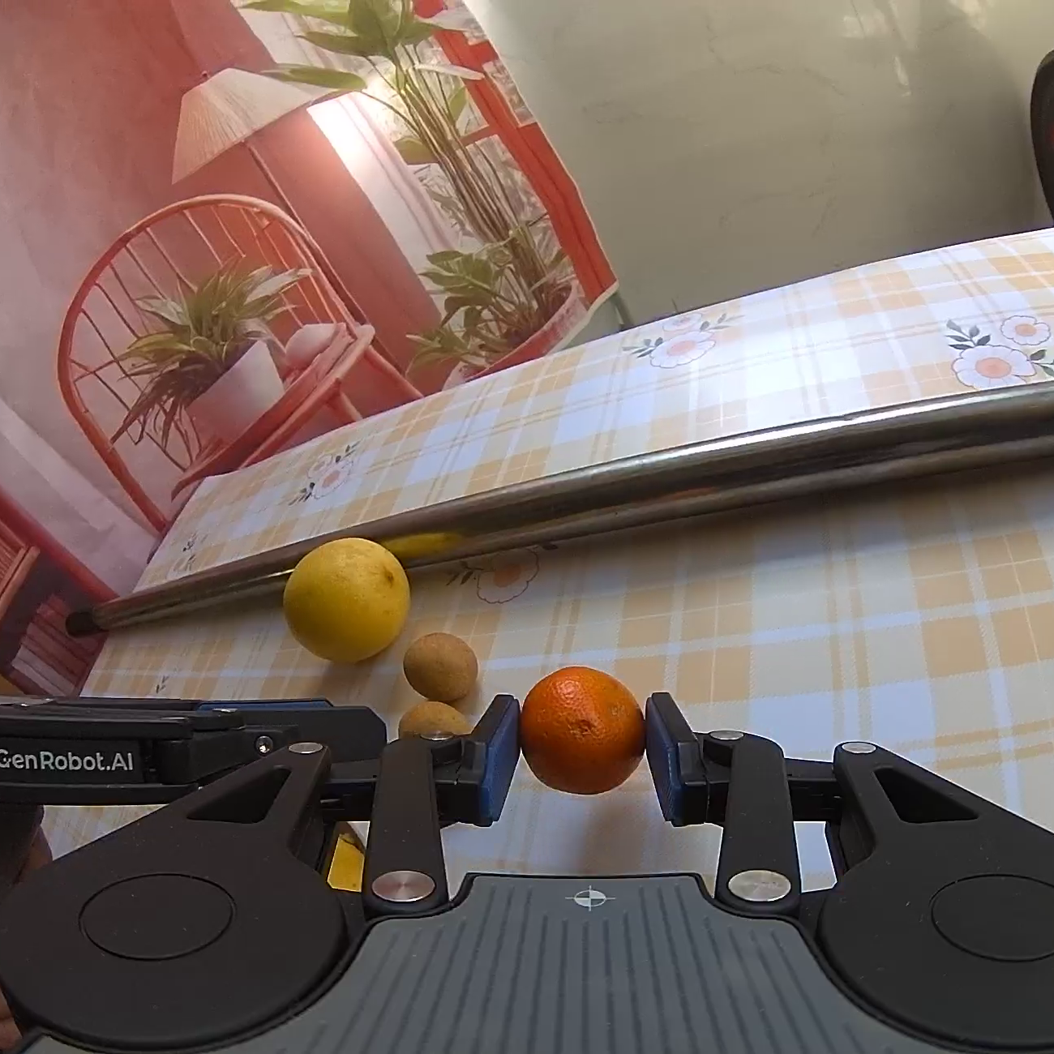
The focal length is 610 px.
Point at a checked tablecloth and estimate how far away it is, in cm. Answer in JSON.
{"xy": [935, 649], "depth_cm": 16.0}
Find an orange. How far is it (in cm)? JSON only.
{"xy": [584, 741], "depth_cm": 12.9}
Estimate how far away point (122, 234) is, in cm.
50.6
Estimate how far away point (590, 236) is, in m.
1.04
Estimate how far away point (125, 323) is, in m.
0.55
